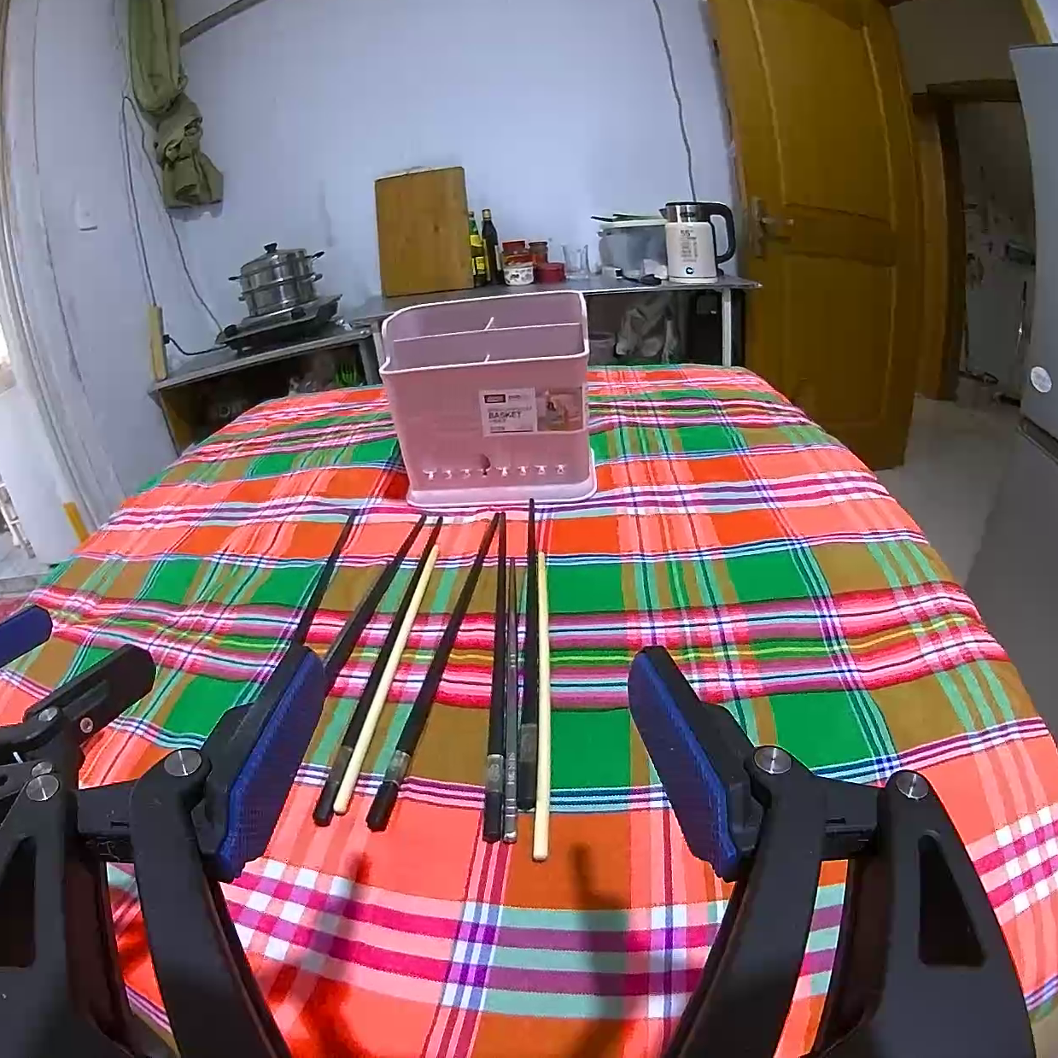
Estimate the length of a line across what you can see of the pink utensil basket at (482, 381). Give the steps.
Real span ≈ 13.9 cm
Opposite edges: (390, 407), (585, 394)
Apparent span = √((585 - 390)² + (407 - 394)²) = 195 px
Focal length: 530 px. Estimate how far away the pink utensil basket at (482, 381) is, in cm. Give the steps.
Depth = focal length × real span / apparent span = 530 × 13.9 / 195 = 37.8 cm
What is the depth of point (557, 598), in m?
0.295
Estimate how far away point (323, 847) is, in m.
0.179
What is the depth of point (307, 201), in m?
1.565
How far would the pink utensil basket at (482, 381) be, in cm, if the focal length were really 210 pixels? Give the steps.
Depth = focal length × real span / apparent span = 210 × 13.9 / 195 = 15.0 cm
